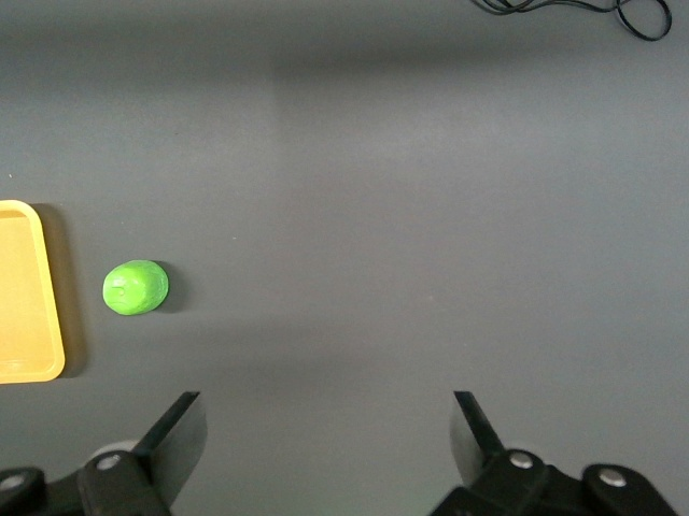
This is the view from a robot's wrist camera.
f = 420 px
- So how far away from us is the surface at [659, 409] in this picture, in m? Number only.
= 0.607
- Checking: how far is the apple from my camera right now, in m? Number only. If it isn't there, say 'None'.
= 0.545
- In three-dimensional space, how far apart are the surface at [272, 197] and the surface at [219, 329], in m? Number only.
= 0.212
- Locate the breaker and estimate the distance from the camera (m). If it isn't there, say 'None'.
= None
